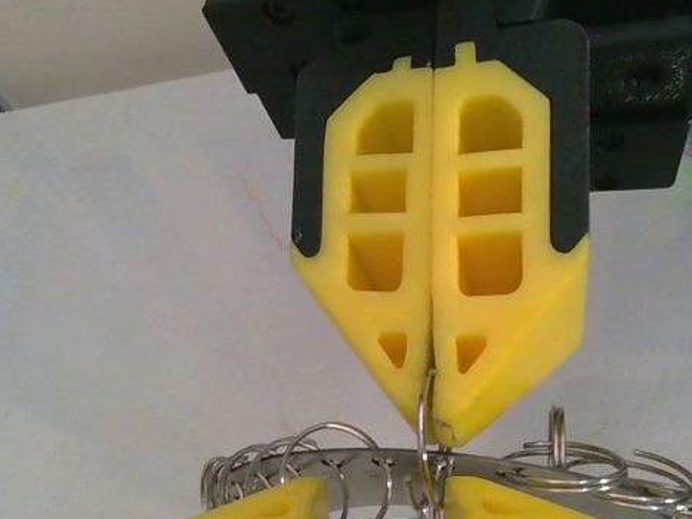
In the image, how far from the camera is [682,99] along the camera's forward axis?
0.414 ft

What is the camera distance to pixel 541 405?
29.1 centimetres

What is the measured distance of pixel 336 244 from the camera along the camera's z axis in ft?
0.335

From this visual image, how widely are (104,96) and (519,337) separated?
25.72 inches

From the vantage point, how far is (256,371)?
0.351 metres

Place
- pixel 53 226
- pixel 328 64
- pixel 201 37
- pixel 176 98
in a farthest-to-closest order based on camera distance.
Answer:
pixel 201 37 > pixel 176 98 > pixel 53 226 > pixel 328 64

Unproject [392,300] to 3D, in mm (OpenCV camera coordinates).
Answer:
(8, 7, 98)

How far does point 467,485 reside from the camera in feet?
0.273

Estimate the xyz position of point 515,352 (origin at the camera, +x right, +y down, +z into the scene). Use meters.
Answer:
(0.027, 0.015, 0.090)

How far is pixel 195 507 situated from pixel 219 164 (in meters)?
0.295

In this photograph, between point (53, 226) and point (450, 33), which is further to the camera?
point (53, 226)

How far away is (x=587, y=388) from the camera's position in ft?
0.953

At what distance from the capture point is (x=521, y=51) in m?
0.099

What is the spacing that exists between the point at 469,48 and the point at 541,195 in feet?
0.101

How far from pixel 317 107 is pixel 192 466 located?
0.264 m

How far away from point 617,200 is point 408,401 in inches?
12.92

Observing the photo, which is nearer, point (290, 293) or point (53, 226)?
point (290, 293)

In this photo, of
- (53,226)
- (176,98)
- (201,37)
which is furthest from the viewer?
(201,37)

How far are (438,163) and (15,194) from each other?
56.1 centimetres

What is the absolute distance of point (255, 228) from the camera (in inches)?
17.32

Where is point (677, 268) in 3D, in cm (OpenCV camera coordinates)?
(19.2, 0.5, 32.5)

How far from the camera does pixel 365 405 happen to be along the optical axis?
317 millimetres

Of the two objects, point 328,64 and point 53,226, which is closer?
point 328,64
